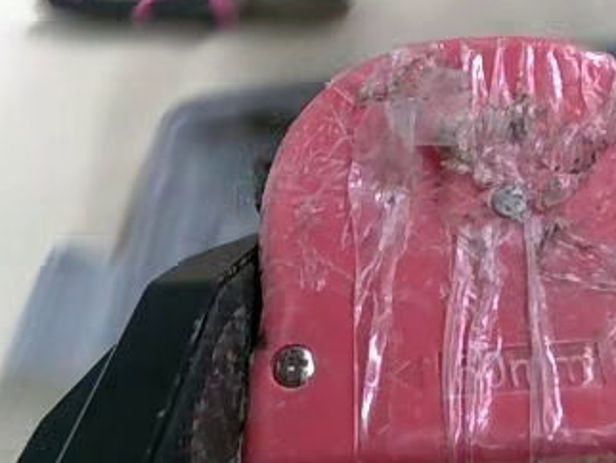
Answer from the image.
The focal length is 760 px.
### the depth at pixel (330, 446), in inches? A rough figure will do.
Around 3in

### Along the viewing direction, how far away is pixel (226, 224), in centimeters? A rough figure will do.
Around 24cm

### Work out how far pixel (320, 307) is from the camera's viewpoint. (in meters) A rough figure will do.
Around 0.09m

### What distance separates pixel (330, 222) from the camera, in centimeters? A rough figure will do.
Around 9cm

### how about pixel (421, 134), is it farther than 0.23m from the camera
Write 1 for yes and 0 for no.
0

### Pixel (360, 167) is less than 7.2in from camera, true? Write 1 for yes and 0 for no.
1

